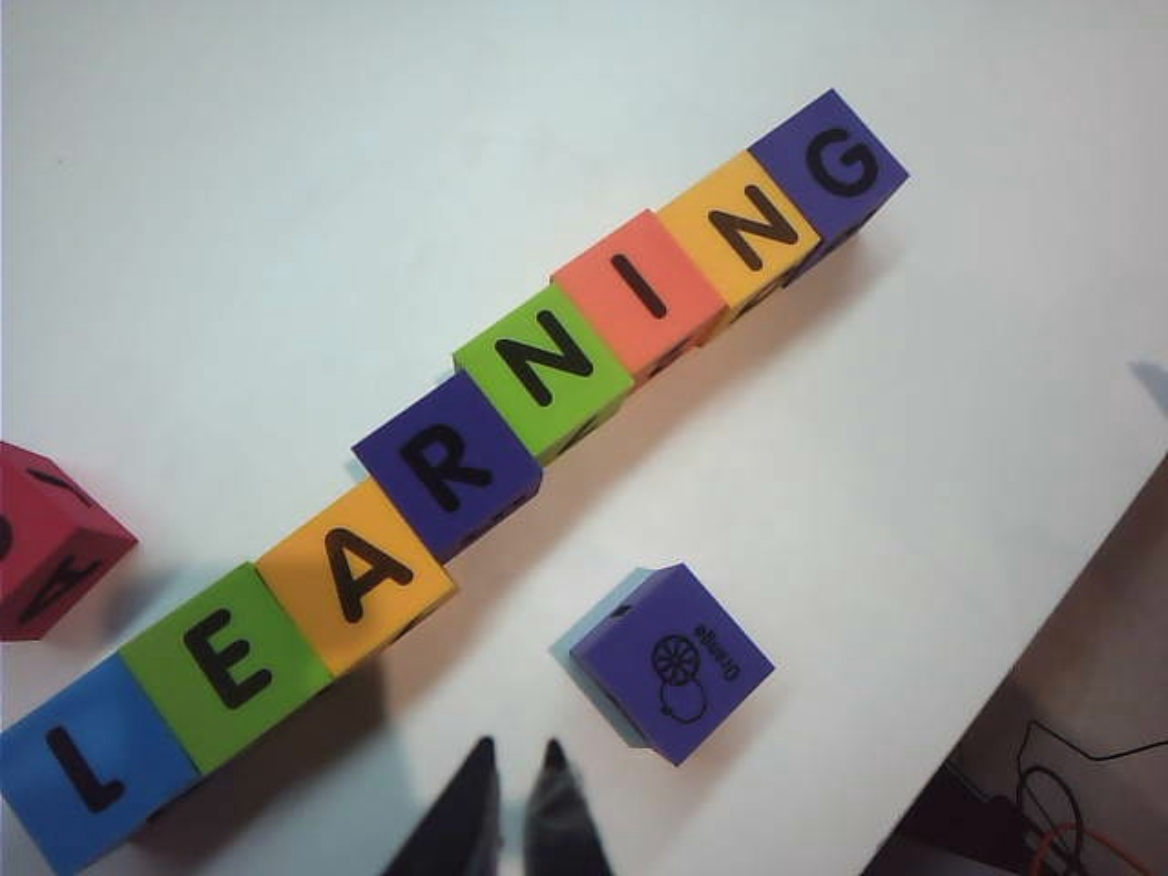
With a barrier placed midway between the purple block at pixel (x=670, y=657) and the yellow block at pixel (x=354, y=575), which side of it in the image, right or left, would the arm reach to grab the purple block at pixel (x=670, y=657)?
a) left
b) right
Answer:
b
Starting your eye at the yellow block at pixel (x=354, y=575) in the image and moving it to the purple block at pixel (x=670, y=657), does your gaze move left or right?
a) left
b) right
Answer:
b
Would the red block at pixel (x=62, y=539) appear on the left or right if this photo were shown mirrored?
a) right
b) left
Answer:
a
